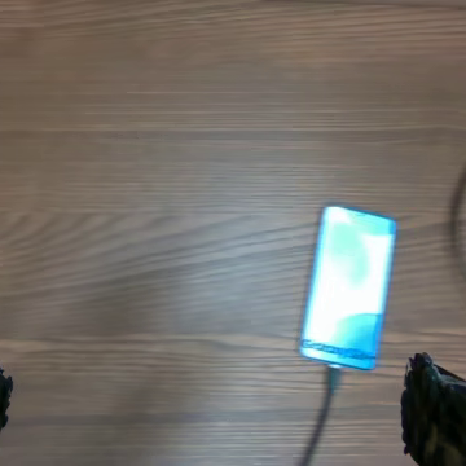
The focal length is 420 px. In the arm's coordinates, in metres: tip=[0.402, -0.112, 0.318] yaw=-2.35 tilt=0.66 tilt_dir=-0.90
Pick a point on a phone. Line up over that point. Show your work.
Phone: at (357, 233)
Spot straight below the gripper: (177, 333)
Error right in the image ≈ 0.182 m
Error up in the image ≈ 0.103 m
Image right, in the arm's axes = (cos(yaw), sin(yaw)) = (cos(-2.35), sin(-2.35)) = (-0.703, -0.711)
Image up, in the arm's axes = (-sin(yaw), cos(yaw)) = (0.711, -0.703)
Move = error right · image right + error up · image up = 0.182 · (-0.703, -0.711) + 0.103 · (0.711, -0.703) = (-0.055, -0.202) m
Target = tip + move = (0.402, -0.112) + (-0.055, -0.202) = (0.347, -0.314) m
Length of the move = √((-0.055)² + (-0.202)²) = 0.209 m
Lined up already (within 0.02 m)? 0.209 ≥ 0.02, so no
